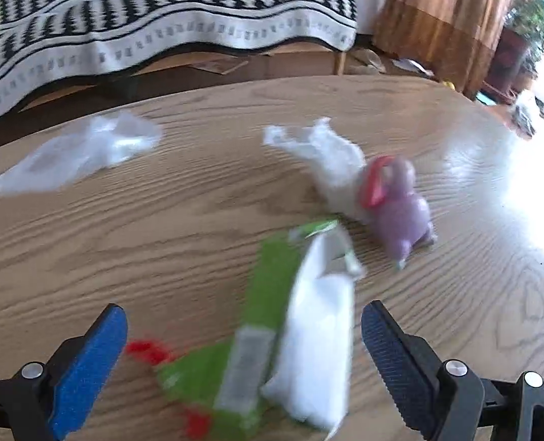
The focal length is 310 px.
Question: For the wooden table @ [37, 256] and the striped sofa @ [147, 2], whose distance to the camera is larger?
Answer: The more distant is the striped sofa.

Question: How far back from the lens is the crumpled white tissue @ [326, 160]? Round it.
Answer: About 22 cm from the camera.

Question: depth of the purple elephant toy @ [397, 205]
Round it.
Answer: Around 20 cm.

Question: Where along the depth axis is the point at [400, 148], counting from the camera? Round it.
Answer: Its depth is about 32 cm.

